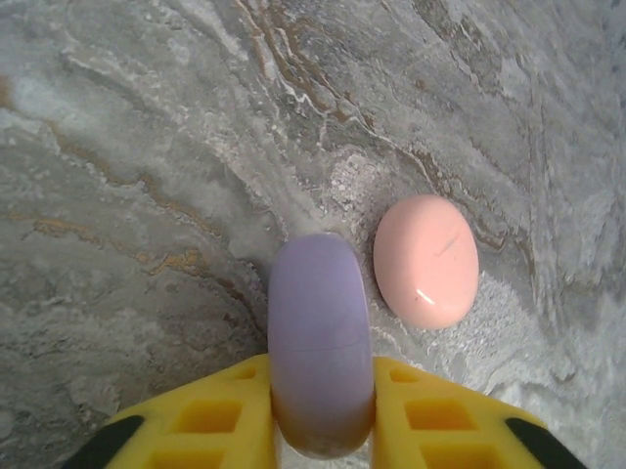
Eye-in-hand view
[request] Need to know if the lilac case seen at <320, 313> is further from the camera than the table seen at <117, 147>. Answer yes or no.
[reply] no
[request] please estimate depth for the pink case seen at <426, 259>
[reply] around 12.9 centimetres
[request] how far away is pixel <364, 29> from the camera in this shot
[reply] around 15.9 centimetres
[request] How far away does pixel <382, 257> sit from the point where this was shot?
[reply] around 12.9 centimetres
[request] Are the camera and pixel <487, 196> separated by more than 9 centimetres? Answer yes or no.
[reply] yes
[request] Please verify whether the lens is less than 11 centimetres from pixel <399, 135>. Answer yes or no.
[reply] no
